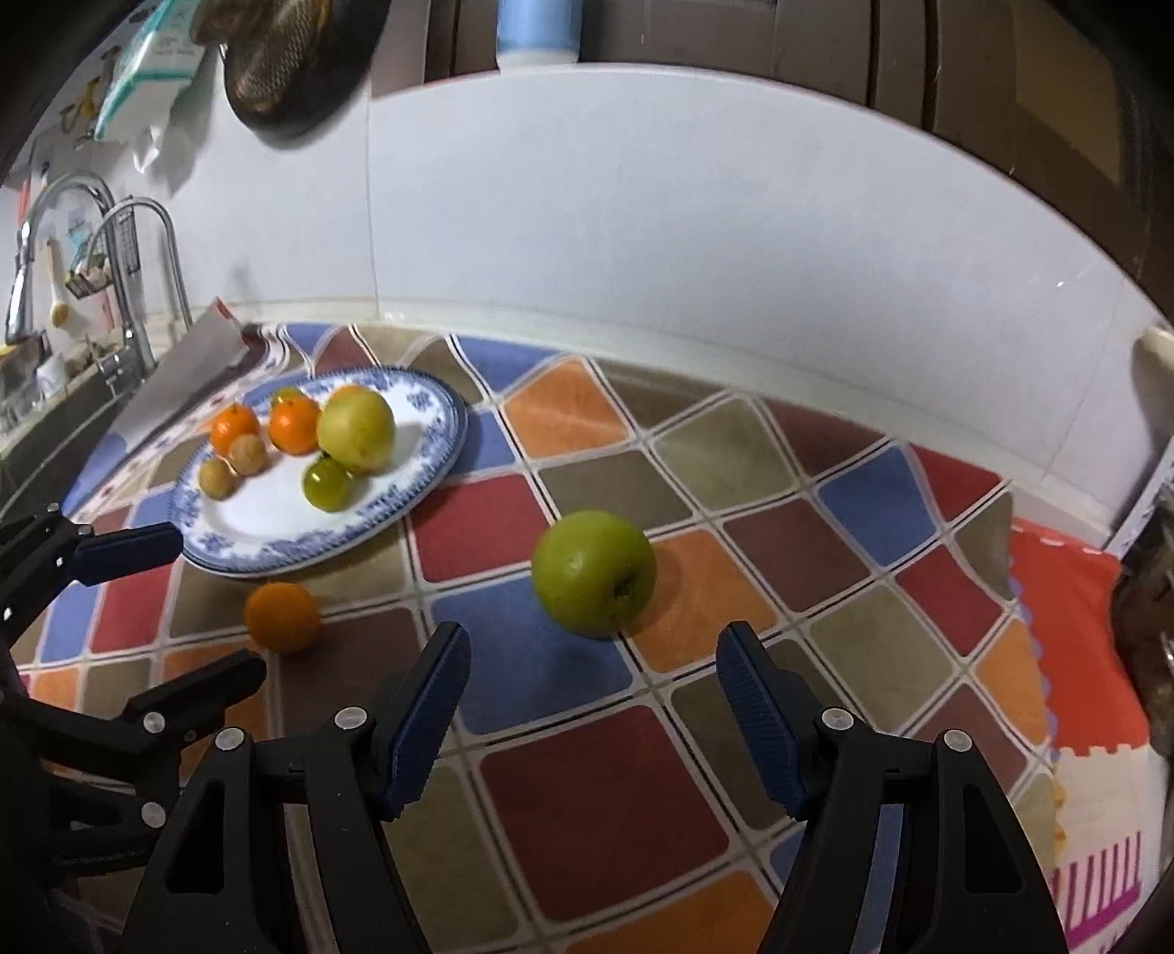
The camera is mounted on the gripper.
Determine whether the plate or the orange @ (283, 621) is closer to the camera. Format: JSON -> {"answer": "orange"}
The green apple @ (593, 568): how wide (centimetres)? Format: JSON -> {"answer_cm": 4.6}
